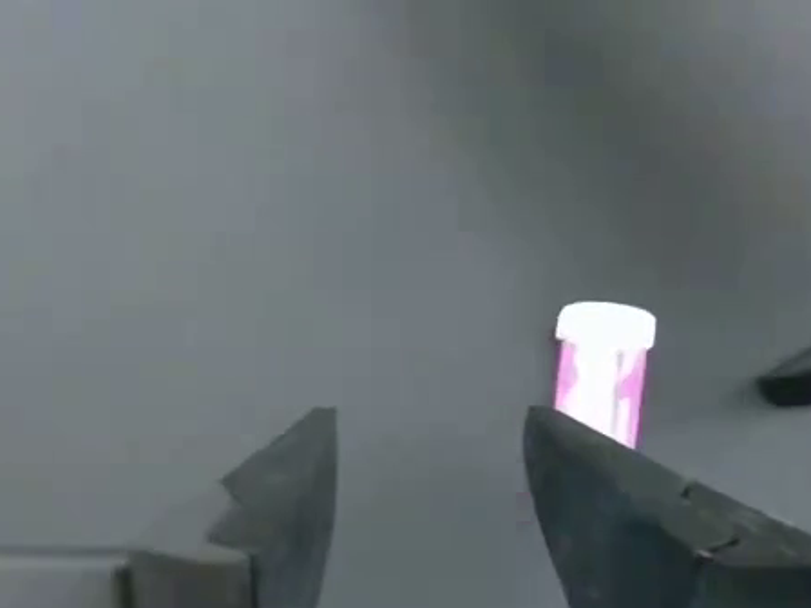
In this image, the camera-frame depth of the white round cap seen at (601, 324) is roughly 181 mm.
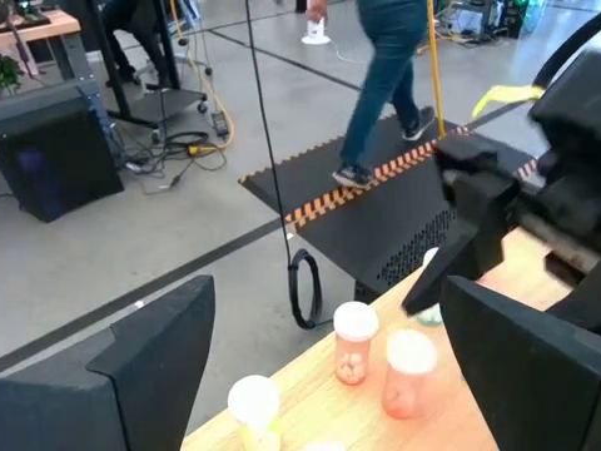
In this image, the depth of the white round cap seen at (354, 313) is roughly 253 mm.
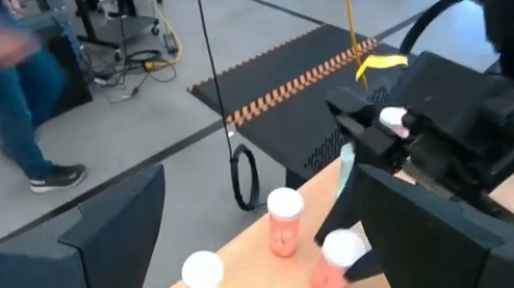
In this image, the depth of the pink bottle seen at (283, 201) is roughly 251 mm.
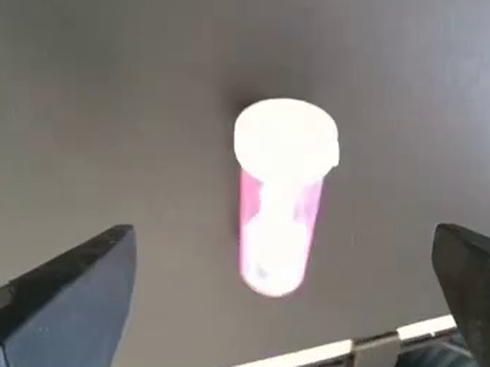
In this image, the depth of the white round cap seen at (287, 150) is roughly 125 mm.
